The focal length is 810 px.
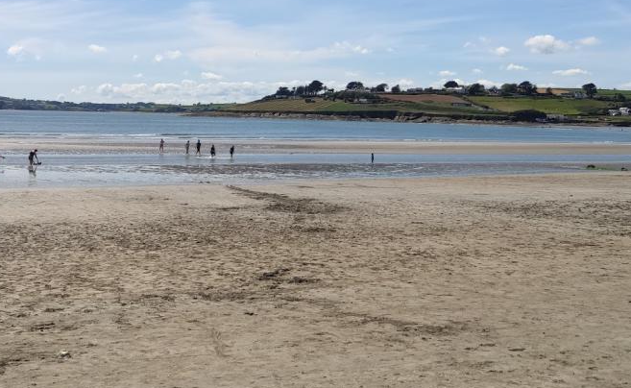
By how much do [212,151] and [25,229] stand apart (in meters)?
39.4

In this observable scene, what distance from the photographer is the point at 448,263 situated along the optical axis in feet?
63.0

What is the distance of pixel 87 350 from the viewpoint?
12122 millimetres

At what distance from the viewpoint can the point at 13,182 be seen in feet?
138

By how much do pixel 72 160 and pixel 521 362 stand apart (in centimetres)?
5439

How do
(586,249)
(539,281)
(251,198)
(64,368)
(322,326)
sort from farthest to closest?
1. (251,198)
2. (586,249)
3. (539,281)
4. (322,326)
5. (64,368)

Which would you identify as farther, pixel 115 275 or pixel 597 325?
pixel 115 275

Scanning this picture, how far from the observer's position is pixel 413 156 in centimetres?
7398

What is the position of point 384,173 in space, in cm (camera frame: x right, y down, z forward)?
(453, -134, 5262)

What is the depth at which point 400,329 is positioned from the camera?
13.1 meters

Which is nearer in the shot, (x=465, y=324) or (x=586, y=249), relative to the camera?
(x=465, y=324)

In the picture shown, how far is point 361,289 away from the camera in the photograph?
16.4 m

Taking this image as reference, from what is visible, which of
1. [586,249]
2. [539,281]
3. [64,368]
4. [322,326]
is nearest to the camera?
[64,368]

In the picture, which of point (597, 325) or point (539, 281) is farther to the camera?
point (539, 281)

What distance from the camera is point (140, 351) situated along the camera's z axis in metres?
12.0

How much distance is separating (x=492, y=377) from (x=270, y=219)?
17591 mm

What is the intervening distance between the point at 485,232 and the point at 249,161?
40.9 m

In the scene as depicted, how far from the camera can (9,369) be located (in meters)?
11.2

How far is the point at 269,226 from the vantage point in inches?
1024

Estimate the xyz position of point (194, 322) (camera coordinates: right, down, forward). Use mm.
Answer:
(-1996, 2127, 13793)

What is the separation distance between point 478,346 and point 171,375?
4.48m

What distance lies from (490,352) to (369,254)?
8.98 m

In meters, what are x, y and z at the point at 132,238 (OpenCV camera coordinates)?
(-5.05, 1.22, 22.95)
